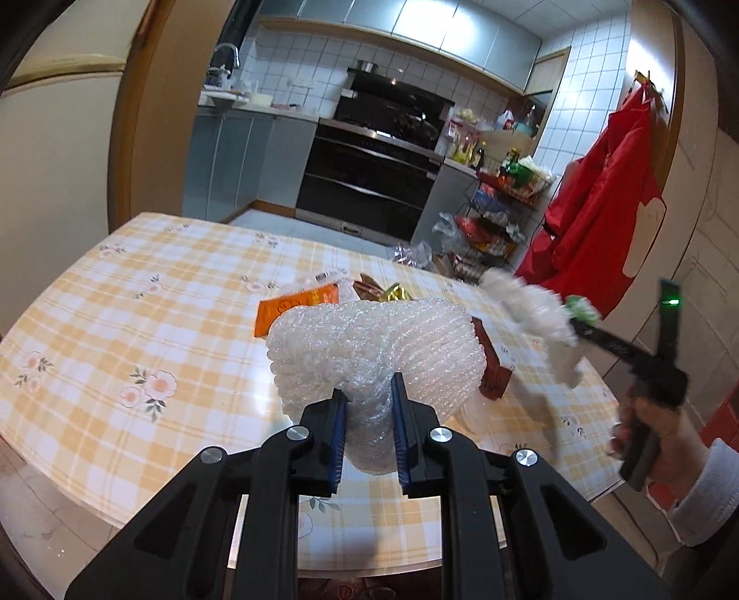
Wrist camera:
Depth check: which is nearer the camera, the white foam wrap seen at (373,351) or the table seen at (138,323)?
white foam wrap
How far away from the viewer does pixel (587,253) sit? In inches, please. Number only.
25
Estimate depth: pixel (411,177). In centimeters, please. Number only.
184
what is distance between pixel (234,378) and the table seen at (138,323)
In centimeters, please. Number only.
16
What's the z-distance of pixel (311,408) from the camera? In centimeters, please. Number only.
10
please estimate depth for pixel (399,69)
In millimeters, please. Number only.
1768
